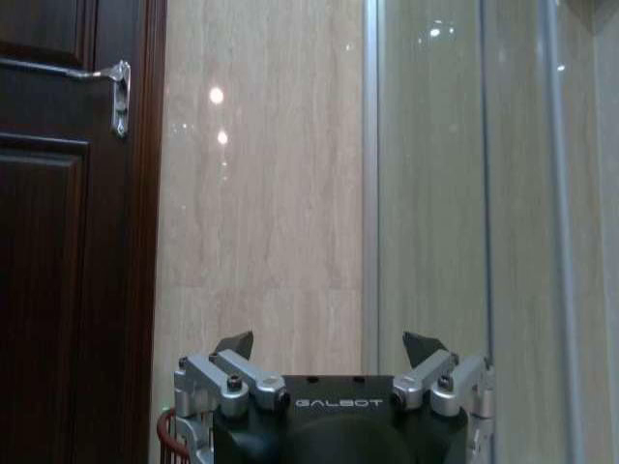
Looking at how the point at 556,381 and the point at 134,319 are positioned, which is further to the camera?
the point at 134,319

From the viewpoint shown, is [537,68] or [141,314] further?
[141,314]

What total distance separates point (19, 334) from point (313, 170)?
2.474ft

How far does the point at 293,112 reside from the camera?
32.07 inches

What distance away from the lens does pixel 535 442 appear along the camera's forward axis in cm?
40.1

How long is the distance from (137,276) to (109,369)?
8.71 inches

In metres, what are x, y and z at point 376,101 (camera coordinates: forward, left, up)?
(0.833, -0.165, 0.270)

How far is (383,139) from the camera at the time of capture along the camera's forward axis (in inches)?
32.23

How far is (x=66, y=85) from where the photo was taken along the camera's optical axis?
783mm

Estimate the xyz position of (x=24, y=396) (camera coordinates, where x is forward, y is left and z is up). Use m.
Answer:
(0.725, 0.671, -0.277)

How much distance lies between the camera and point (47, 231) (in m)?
0.752

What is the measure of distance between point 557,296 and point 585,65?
3.470 feet

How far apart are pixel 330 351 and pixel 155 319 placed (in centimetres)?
41.4

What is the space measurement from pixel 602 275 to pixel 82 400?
149.9 cm

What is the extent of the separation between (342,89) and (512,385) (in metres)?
0.647

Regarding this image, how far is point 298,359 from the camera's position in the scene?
768 millimetres

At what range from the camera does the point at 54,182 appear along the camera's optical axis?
0.763m

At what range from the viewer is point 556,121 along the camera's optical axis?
40.6 centimetres

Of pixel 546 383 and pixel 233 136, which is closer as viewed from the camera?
pixel 546 383

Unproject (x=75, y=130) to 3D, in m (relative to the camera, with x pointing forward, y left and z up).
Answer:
(0.780, 0.596, 0.201)

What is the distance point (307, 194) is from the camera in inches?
31.75
